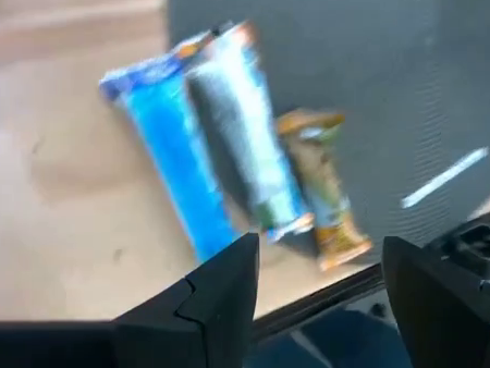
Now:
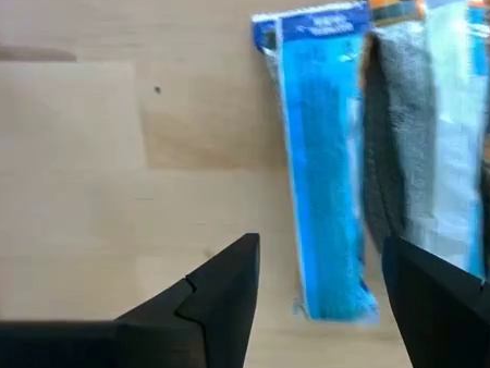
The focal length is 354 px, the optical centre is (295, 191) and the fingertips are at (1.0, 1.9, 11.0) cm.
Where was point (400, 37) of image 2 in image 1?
[205, 72]
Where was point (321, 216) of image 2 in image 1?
[193, 195]
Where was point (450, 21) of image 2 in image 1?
[233, 57]
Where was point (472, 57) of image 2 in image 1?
[251, 76]
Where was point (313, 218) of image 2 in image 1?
[187, 199]
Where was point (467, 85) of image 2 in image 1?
[253, 93]
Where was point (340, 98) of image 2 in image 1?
[179, 118]
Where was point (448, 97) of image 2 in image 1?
[244, 102]
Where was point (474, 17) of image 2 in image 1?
[246, 51]
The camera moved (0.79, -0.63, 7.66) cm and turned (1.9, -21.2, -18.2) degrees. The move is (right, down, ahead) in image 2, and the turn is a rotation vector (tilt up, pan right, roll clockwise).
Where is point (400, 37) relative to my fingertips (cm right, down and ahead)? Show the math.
In image 1: (205, 72)
Lens distortion: small
Corrected for the turn = (205, 72) rotated by (-1.9, 21.2, 18.2) degrees = (375, 84)
Parallax in y = 84 - 37 = 47 px
Pixels from centre = 84 - 191 = -107 px
Depth = (focal length * move down - pixels from centre * move ahead) / parallax = (354 * (-0.63) - (-107) * 7.66) / 47 = (-223.02 - (-819.62)) / 47 = 596.6 / 47 = 12.7 cm
Right of the camera = (x - centre x) * depth / focal length = (400 - 295) * 12.7 / 354 = 3.8 cm
Down from the camera = (y - centre y) * depth / focal length = (37 - 191) * 12.7 / 354 = -5.5 cm
From the fingertips = (right, down, depth) - fingertips = (3.8, -5.5, 12.7) - (1.0, 1.9, 11.0) = (2.8, -7.4, 1.7) cm
Is that point where the fingertips would close? no
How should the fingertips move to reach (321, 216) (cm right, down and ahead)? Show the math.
In image 1: (193, 195)
Lens distortion: small
Corrected for the turn = (193, 195) rotated by (-1.9, 21.2, 18.2) degrees = (326, 196)
Parallax in y = 196 - 216 = -20 px
Pixels from centre = 196 - 191 = 5 px
Depth = (focal length * move down - pixels from centre * move ahead) / parallax = (354 * (-0.63) - 5 * 7.66) / (-20) = (-223.02 - 38.3) / (-20) = -261.32 / (-20) = 13.1 cm
Right of the camera = (x - centre x) * depth / focal length = (321 - 295) * 13.1 / 354 = 1.0 cm
Down from the camera = (y - centre y) * depth / focal length = (216 - 191) * 13.1 / 354 = 0.9 cm
From the fingertips = (right, down, depth) - fingertips = (1.0, 0.9, 13.1) - (1.0, 1.9, 11.0) = (0.0, -1.0, 2.1) cm
Is that point where the fingertips would close? no
